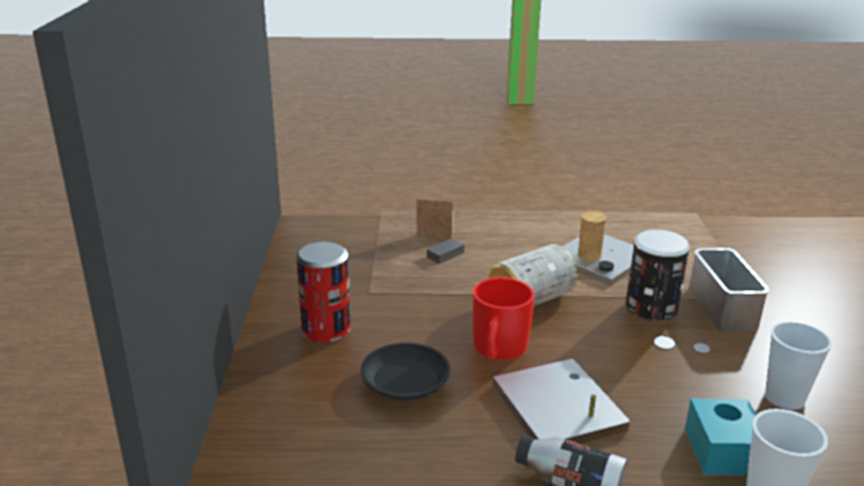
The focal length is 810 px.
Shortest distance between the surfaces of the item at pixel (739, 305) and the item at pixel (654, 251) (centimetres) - 3.8 centimetres
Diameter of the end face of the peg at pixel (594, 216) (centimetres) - 3.8 centimetres
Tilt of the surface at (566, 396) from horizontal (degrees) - 0°
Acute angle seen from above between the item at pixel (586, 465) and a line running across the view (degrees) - 26°
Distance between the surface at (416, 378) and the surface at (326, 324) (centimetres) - 14.5 centimetres
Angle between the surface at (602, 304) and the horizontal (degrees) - 1°
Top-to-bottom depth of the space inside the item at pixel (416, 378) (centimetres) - 1.6 centimetres
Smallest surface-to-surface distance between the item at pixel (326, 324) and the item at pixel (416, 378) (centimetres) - 6.8 centimetres
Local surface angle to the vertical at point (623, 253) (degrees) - 90°
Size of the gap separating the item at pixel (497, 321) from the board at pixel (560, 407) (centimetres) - 2.4 centimetres
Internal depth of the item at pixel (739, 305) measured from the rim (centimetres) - 6.0 centimetres
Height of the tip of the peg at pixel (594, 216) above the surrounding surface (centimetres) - 6.8 centimetres
